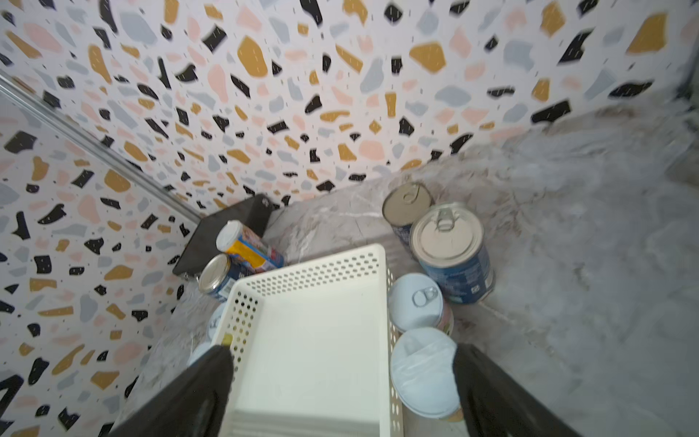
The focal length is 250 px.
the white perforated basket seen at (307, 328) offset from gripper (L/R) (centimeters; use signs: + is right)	-7.2
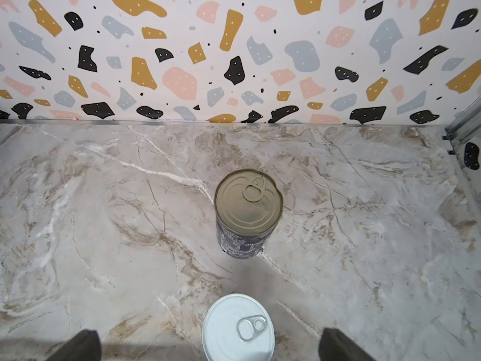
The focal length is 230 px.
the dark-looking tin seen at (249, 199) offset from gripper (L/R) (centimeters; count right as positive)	3.9
